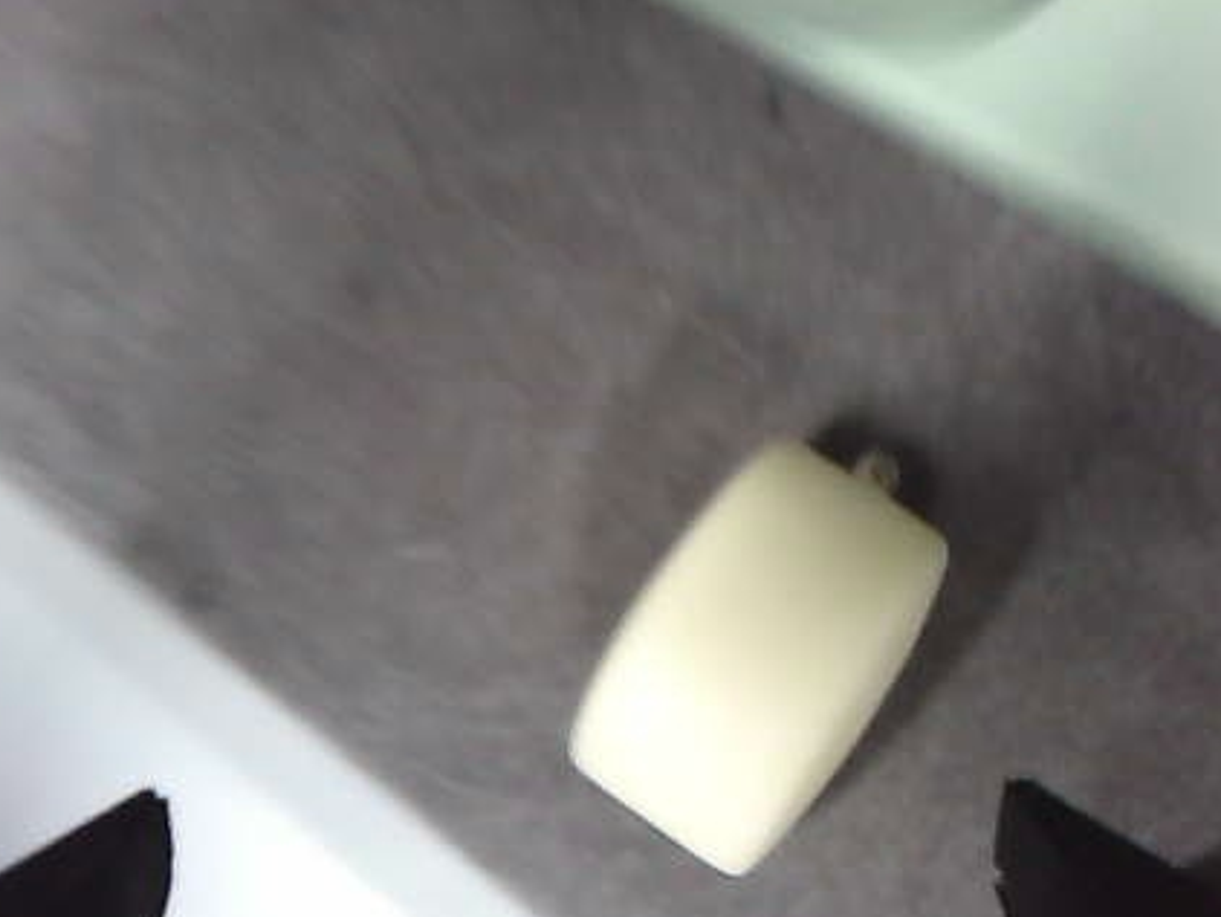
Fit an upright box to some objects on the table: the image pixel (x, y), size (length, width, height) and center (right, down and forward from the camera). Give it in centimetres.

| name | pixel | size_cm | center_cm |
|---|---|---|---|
| pale yellow block | [759, 652] | [5.6, 3.4, 4.0] | [2.4, 2.8, 19.4] |

